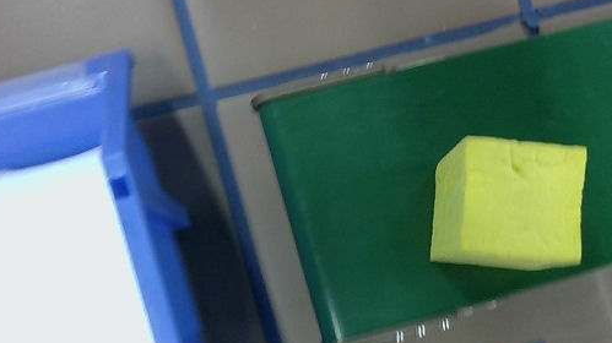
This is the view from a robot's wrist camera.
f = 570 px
Input: What width must the gripper clear to close on the yellow block at pixel [510, 202] (millimeters)?
Output: 76 mm
